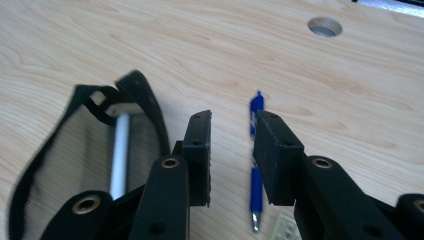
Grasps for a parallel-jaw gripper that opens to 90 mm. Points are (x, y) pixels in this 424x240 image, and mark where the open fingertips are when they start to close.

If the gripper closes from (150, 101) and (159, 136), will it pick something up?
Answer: No

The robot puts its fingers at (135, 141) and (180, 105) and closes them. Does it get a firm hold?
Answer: Yes

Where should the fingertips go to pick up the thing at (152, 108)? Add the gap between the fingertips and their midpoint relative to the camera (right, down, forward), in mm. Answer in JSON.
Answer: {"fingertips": [[134, 130], [173, 106]], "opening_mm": 41, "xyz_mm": [-53, -2, 202]}

